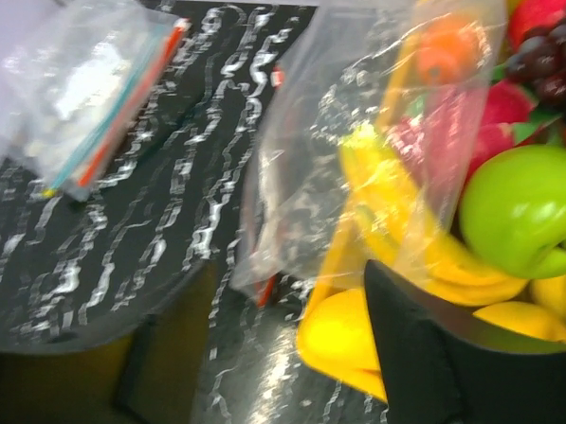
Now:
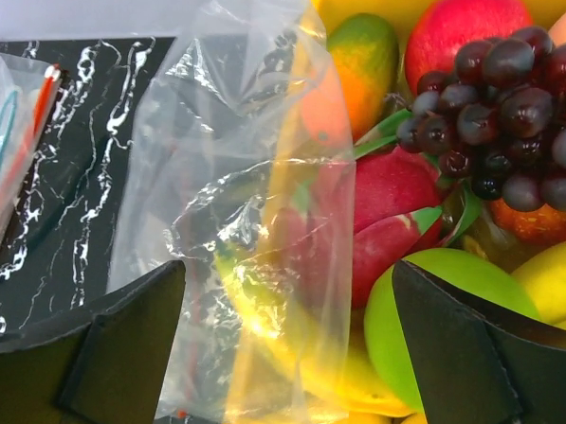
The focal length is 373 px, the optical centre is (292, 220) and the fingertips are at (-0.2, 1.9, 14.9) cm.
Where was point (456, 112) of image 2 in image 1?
[562, 44]
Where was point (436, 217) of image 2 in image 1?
[531, 132]
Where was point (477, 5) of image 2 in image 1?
out of view
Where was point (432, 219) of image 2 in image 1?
[528, 133]
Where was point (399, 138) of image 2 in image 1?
[507, 68]
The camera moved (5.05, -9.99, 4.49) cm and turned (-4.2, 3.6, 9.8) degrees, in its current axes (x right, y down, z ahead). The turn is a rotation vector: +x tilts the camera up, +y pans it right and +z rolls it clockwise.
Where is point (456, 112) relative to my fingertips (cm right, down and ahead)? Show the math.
Match in image 1: (562, 44)
Lens distortion: small
With the camera's turn undone = (562, 44) rotated by (4.2, -3.6, -9.8) degrees = (503, -25)
Disparity in y = -25 - 112 = -137 px
Pixels from centre = -25 - 220 = -245 px
Depth = (focal length * move down - pixels from centre * move ahead) / disparity = (373 * (-9.99) - (-245) * 4.49) / (-137) = (-3726.27 - (-1100.05)) / (-137) = -2626.22 / (-137) = 19.2 cm
Right of the camera ~ 8.6 cm
Down from the camera ~ -5.7 cm
Offset = (right, down, depth) - fingertips = (8.6, -5.7, 19.2) - (-0.2, 1.9, 14.9) = (8.8, -7.6, 4.3) cm
Would closing now pinch that exact spot? no
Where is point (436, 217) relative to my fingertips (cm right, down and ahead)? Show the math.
Match in image 1: (531, 132)
Lens distortion: small
With the camera's turn undone = (531, 132) rotated by (4.2, -3.6, -9.8) degrees = (484, 69)
Disparity in y = 69 - 217 = -148 px
Pixels from centre = 69 - 220 = -151 px
Depth = (focal length * move down - pixels from centre * move ahead) / disparity = (373 * (-9.99) - (-151) * 4.49) / (-148) = (-3726.27 - (-677.99)) / (-148) = -3048.28 / (-148) = 20.6 cm
Right of the camera = (x - centre x) * depth / focal length = (436 - 292) * 20.6 / 373 = 8.0 cm
Down from the camera = (y - centre y) * depth / focal length = (217 - 220) * 20.6 / 373 = -0.2 cm
Offset = (right, down, depth) - fingertips = (8.0, -0.2, 20.6) - (-0.2, 1.9, 14.9) = (8.2, -2.1, 5.7) cm
Would closing now pinch that exact spot? no
